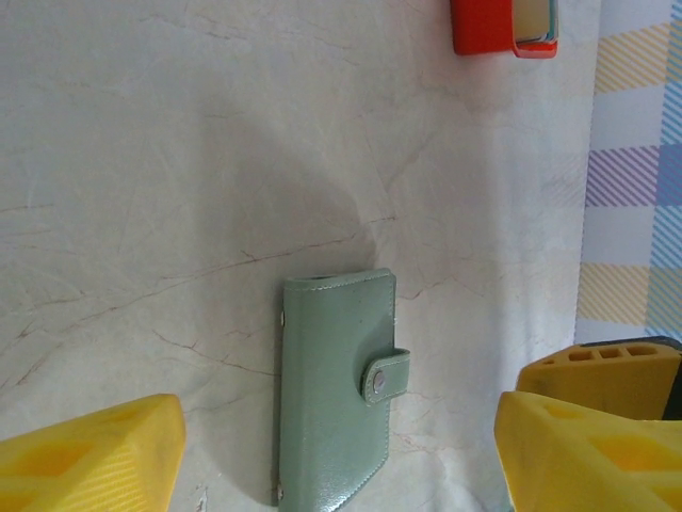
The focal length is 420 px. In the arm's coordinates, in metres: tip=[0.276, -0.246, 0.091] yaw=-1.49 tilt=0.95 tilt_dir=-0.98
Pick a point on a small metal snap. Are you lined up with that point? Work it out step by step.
Small metal snap: pixel (379, 379)
Going straight down, the gripper lands at: (170, 358)
Error right in the picture ≈ 0.090 m
Error up in the picture ≈ -0.025 m
Picture right, in the arm's axes = (cos(yaw), sin(yaw)) = (cos(-1.49), sin(-1.49)) = (0.081, -0.997)
Picture up, in the arm's axes = (-sin(yaw), cos(yaw)) = (0.997, 0.081)
Move = error right × picture right + error up × picture up = 0.090 × (0.081, -0.997) + (-0.025) × (0.997, 0.081) = (-0.018, -0.092) m
Target = tip + move = (0.276, -0.246) + (-0.018, -0.092) = (0.258, -0.338) m
Distance to move = √((-0.018)² + (-0.092)²) = 0.094 m
Lined up (within 0.02 m)? 0.094 ≥ 0.02, so no
